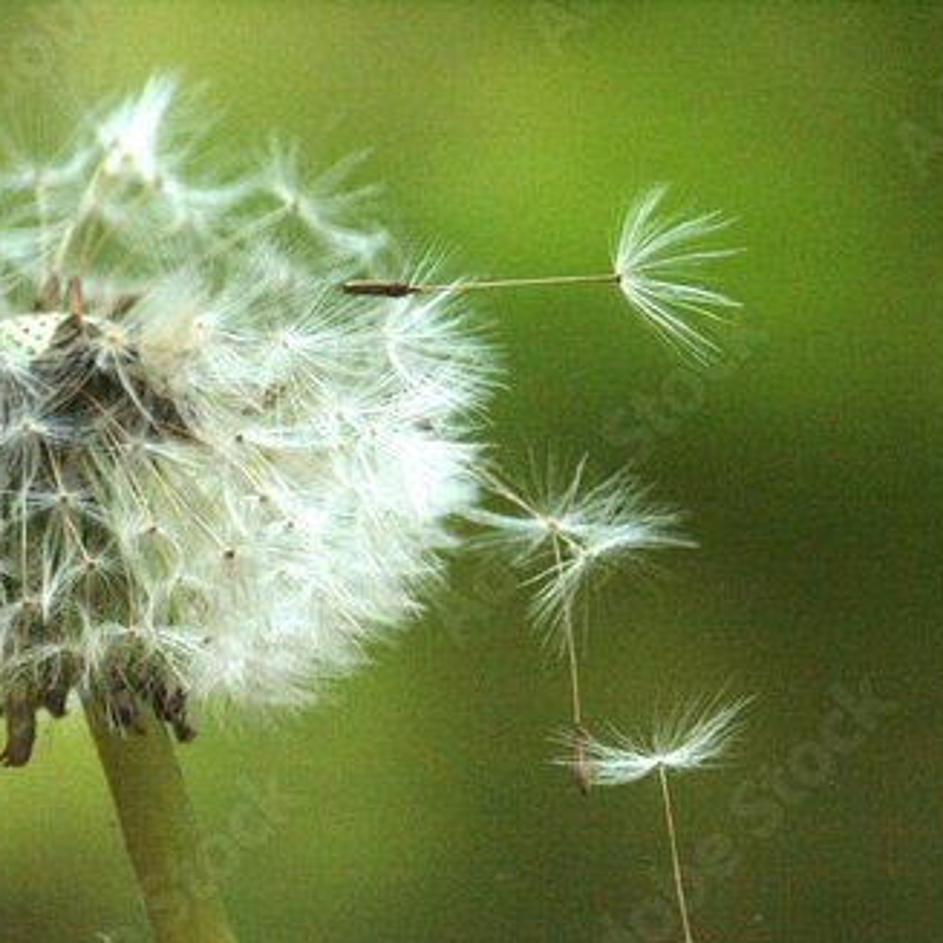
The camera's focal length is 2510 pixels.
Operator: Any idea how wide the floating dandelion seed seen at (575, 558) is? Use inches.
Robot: 0.3 inches
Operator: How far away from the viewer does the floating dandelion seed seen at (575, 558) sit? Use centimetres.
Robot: 10.6 centimetres
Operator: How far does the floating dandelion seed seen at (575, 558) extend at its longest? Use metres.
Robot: 0.014 metres
